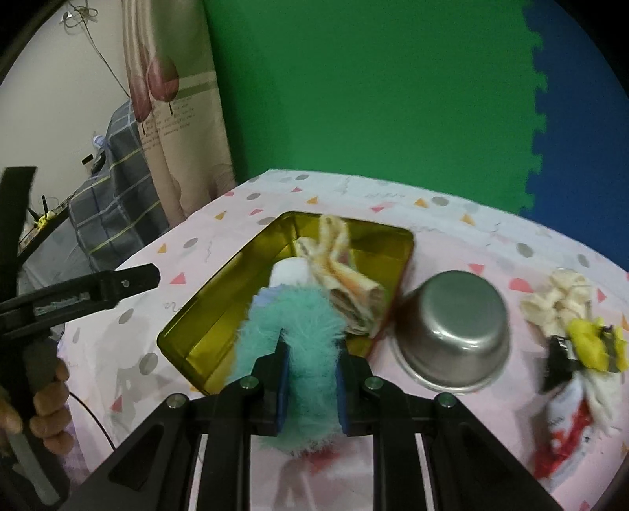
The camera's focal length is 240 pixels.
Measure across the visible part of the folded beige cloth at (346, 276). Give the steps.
True size ~ 10.5 cm
Endpoints: (318, 234), (380, 327)
Apparent size = sqrt((380 - 318)**2 + (327 - 234)**2) = 112 px
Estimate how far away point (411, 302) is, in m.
0.202
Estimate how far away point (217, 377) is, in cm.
20.6
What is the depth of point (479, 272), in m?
0.241
